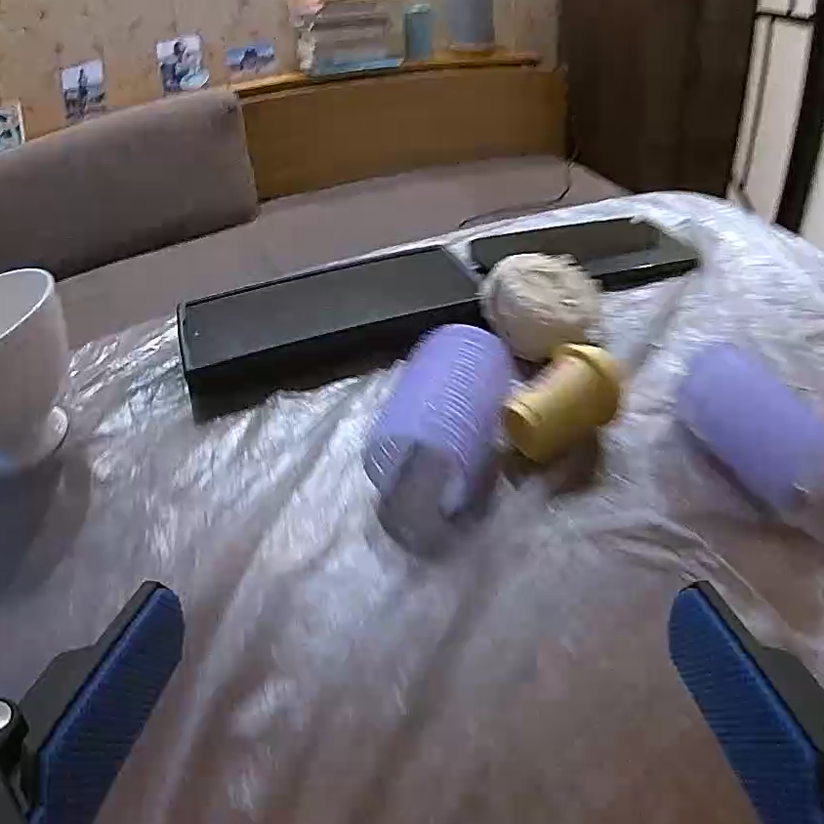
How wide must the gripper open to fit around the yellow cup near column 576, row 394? 2.9 centimeters
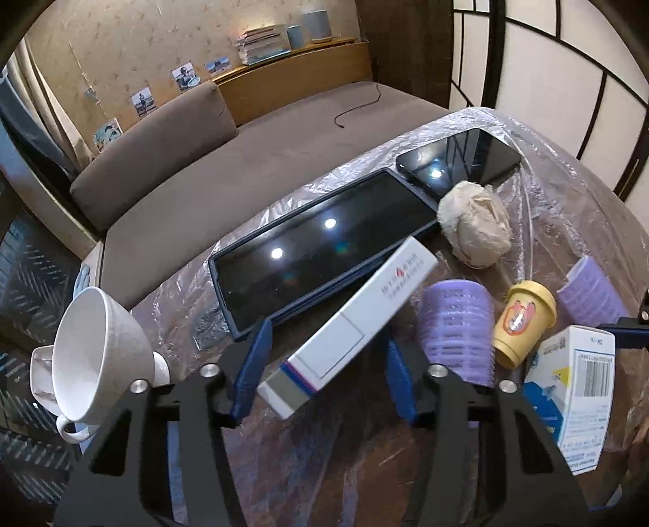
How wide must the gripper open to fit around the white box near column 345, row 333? 1.5 centimeters
